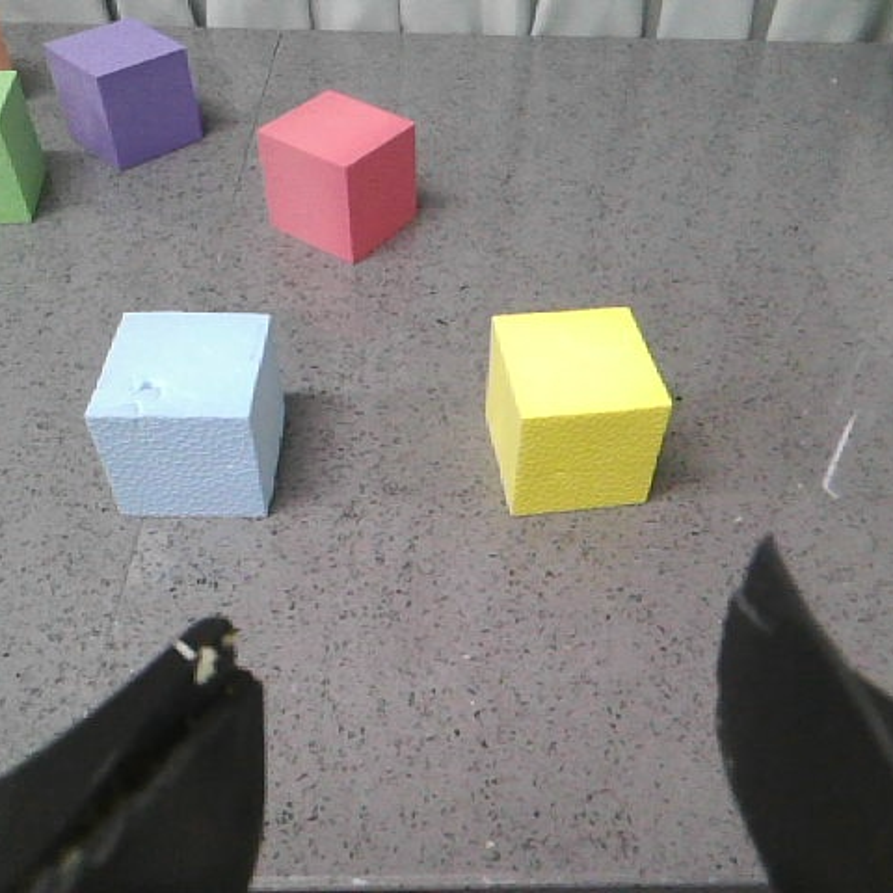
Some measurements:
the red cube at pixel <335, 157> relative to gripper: Left by 2.8 in; up by 1.4 in; forward by 15.3 in
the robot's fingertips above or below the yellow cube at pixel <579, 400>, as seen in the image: Below
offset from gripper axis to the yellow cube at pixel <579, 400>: Right by 1.5 in; down by 1.7 in
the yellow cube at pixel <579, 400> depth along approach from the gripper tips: 9.1 in
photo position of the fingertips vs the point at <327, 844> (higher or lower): Higher
